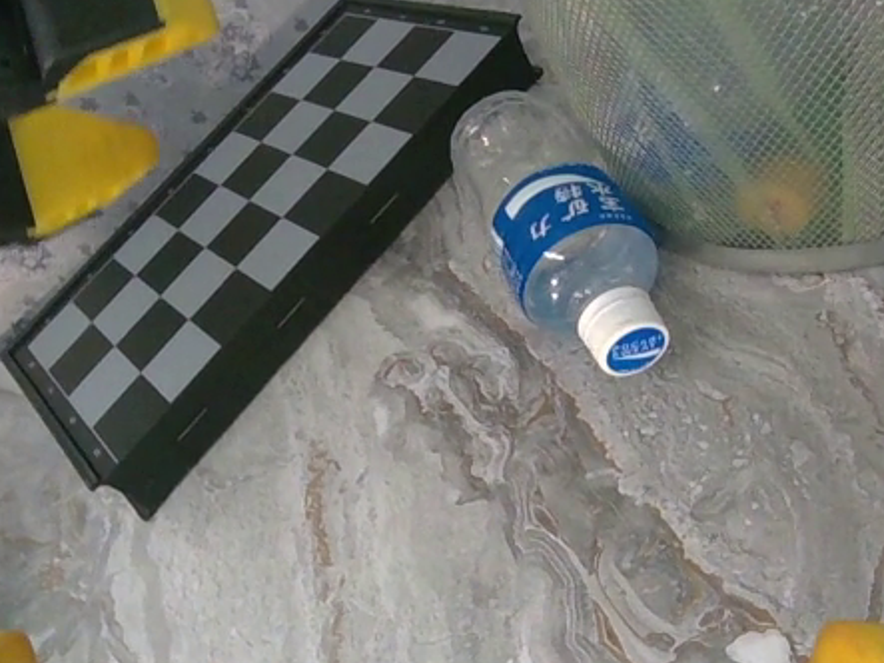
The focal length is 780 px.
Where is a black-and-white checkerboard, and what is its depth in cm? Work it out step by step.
Location: (238, 272)
Endpoints: (65, 450), (454, 8)
Size in pixels = sqrt((454 - 65)^2 + (450 - 8)^2) = 589 px
Real size ≈ 35.4 cm
Depth = focal length * real size / size in pixels = 780 * 35.4 / 589 = 46.9 cm
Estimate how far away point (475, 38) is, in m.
0.460
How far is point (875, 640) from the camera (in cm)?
8.3
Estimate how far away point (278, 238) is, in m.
0.441
